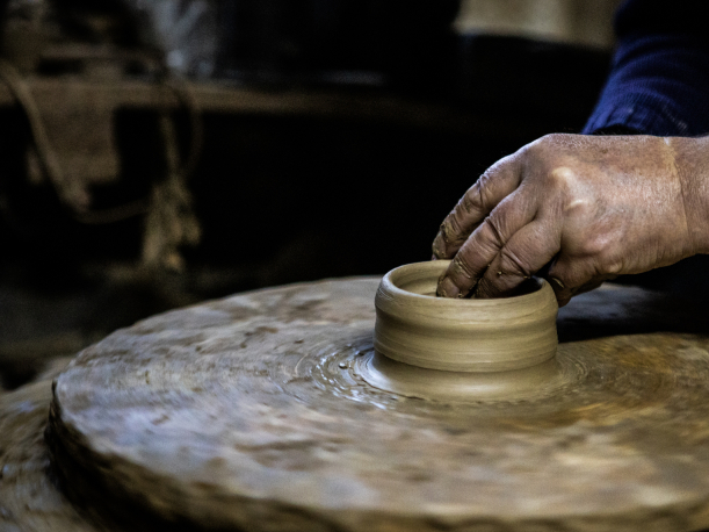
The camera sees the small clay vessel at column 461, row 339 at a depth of 575 millimeters.
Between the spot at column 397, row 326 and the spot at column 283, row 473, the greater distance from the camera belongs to the spot at column 397, row 326.
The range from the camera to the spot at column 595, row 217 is 590 millimeters.
